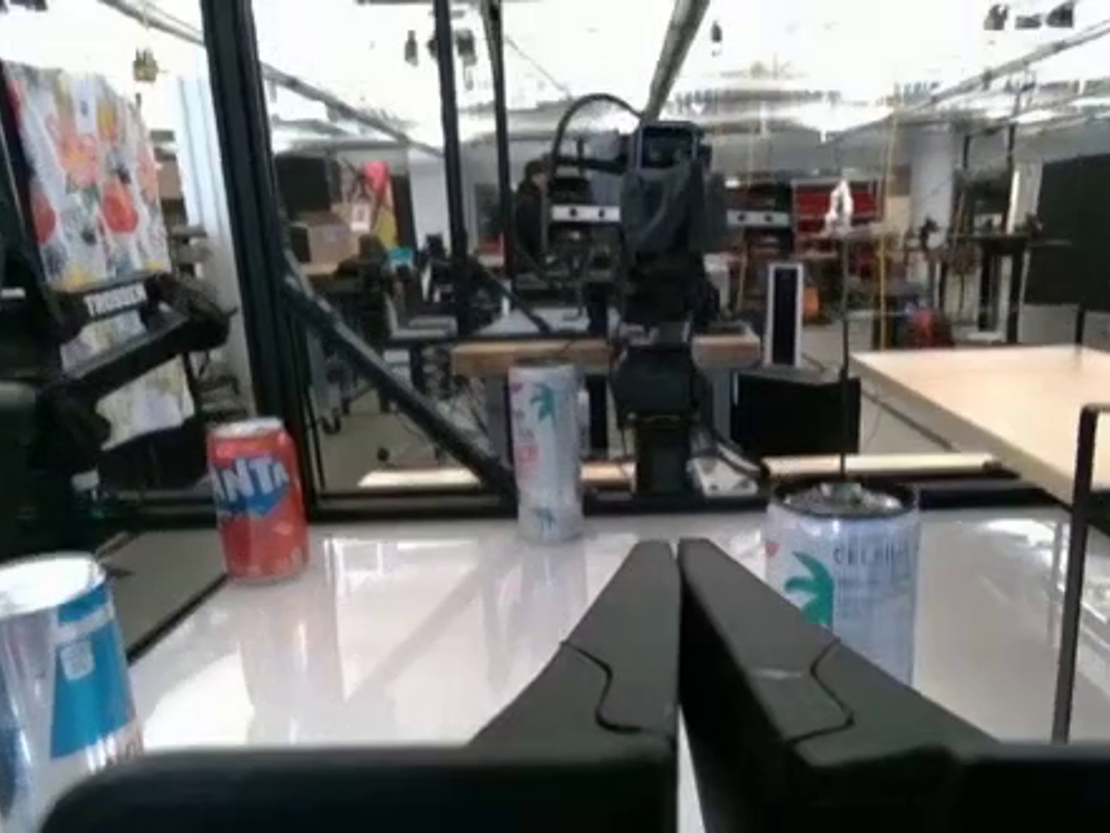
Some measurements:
What's the real length of the red can at (255, 479), longest dimension?
(A) 2.6cm (B) 26.6cm (C) 12.2cm (D) 5.6cm
C
Quick one: depth of the red can at (255, 479)?
(A) 61.2cm (B) 40.4cm (C) 92.6cm
A
depth from camera for the blue can at (36, 620)
(A) 20.2cm (B) 28.4cm
B
